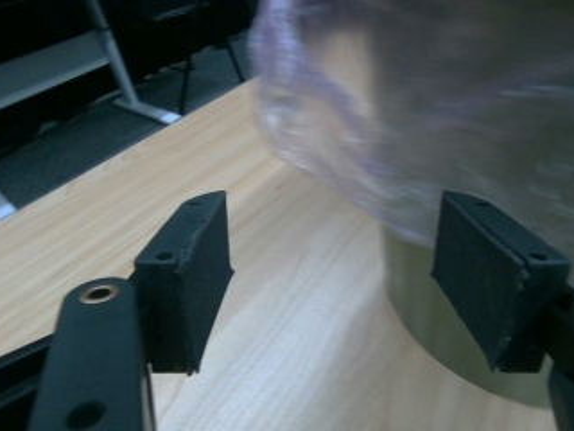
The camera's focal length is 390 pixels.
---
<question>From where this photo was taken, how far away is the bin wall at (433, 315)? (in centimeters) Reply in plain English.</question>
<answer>In this image, the depth of the bin wall at (433, 315) is roughly 18.9 cm.</answer>
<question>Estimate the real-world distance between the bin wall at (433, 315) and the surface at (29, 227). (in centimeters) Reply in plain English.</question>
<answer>Taking depth into account, the bin wall at (433, 315) and the surface at (29, 227) are 32.4 cm apart.</answer>
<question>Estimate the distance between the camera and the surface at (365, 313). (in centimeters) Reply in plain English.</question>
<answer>From the lens, the surface at (365, 313) is about 23.0 cm away.</answer>
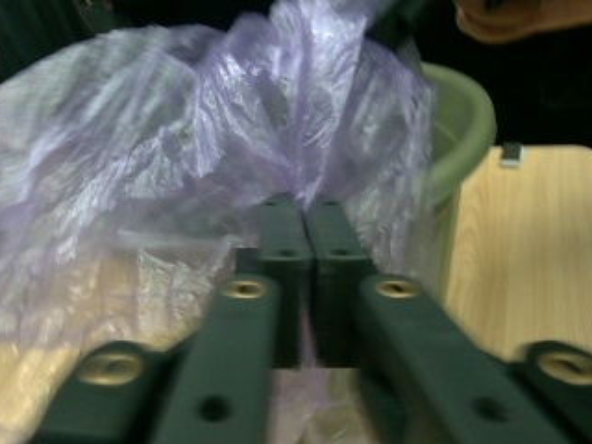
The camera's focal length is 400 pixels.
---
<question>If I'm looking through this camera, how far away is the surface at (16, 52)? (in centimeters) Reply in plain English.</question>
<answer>From the lens, the surface at (16, 52) is about 191.0 cm away.</answer>
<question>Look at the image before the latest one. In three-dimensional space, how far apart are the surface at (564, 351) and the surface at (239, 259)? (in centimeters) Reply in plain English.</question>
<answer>distance from the surface at (564, 351) to the surface at (239, 259) is roughly 22.4 cm</answer>
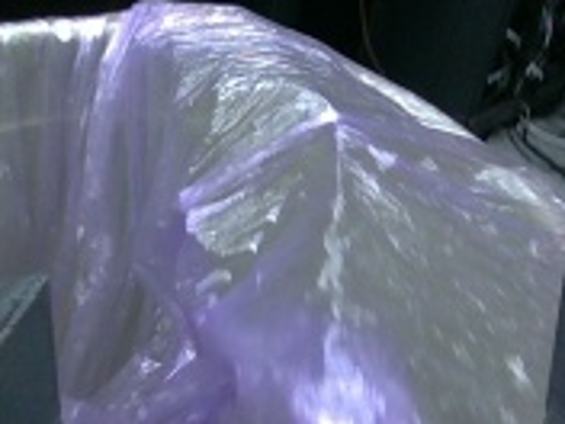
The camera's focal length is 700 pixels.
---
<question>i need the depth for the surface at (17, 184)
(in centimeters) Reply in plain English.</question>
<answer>Along the camera's viewing axis, the surface at (17, 184) is 21.2 cm out.</answer>
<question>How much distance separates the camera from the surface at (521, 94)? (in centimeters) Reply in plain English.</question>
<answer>The camera sees the surface at (521, 94) at a depth of 192.1 cm.</answer>
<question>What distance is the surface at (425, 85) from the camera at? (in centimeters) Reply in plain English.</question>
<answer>Judging by eye, the surface at (425, 85) is 172.7 cm from the camera.</answer>
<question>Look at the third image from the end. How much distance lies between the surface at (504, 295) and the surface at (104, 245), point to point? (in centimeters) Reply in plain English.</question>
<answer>The distance separating the surface at (504, 295) and the surface at (104, 245) is roughly 29.3 cm.</answer>
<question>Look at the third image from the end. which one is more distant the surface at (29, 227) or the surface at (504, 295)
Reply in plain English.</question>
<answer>Seen from the camera, of the surface at (29, 227) and the surface at (504, 295) the further one is the surface at (29, 227).</answer>
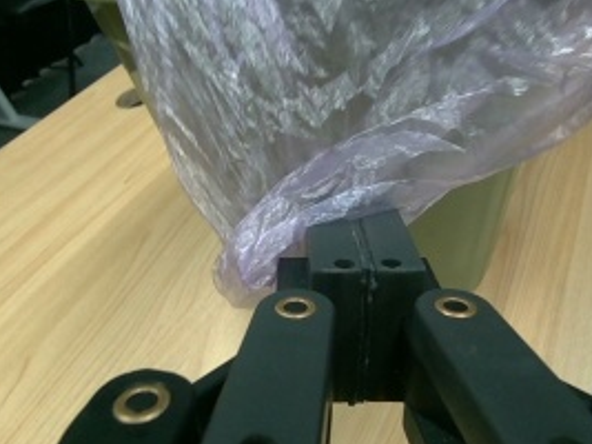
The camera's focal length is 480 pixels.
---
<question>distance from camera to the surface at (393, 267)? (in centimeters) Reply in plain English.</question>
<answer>The scene depth at the surface at (393, 267) is 8.8 cm.</answer>
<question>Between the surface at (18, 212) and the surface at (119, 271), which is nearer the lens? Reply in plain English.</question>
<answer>In the comparison between the surface at (119, 271) and the surface at (18, 212), the closer to the camera is the surface at (119, 271).</answer>
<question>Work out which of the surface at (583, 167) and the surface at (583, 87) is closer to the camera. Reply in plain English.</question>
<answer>Looking at the surface at (583, 167) and the surface at (583, 87), what sits nearer the lens is the surface at (583, 87).</answer>
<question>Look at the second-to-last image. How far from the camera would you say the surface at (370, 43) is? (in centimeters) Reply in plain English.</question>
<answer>In camera coordinates, the surface at (370, 43) has a depth of 172.7 cm.</answer>
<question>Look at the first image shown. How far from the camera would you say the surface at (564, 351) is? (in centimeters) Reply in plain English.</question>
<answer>Relative to the camera, the surface at (564, 351) sits at a depth of 6.8 cm.</answer>
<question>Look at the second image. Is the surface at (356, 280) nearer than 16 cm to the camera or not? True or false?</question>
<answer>True</answer>
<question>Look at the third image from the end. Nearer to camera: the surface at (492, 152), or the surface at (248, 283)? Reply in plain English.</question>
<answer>Weighing the surface at (492, 152) against the surface at (248, 283) for camera distance, the nearer is the surface at (248, 283).</answer>
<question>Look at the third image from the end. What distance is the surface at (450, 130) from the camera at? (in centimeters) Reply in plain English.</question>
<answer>The estimated depth of the surface at (450, 130) from the camera is 22.8 cm.</answer>
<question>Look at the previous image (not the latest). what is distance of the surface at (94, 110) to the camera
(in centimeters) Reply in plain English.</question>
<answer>Seen from the camera, the surface at (94, 110) lies at a depth of 21.7 cm.</answer>
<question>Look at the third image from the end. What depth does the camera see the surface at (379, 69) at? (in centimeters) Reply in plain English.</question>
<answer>From the lens, the surface at (379, 69) is about 14.5 cm away.</answer>
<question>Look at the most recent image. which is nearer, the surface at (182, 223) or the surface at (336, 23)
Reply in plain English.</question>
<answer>Out of the surface at (182, 223) and the surface at (336, 23), closest to the camera is the surface at (336, 23).</answer>
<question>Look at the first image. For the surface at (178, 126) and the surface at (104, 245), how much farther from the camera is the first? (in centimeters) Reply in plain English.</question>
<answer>The front-to-back separation from the surface at (104, 245) back to the surface at (178, 126) is 13.3 cm.</answer>
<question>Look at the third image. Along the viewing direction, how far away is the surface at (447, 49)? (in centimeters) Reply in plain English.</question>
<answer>Seen from the camera, the surface at (447, 49) lies at a depth of 166.0 cm.</answer>
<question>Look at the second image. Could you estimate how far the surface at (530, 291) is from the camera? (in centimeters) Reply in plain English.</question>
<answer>The surface at (530, 291) appears at a camera distance of 34.2 cm.</answer>
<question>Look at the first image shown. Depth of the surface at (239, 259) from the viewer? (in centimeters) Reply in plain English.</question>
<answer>The surface at (239, 259) appears at a camera distance of 27.6 cm.</answer>
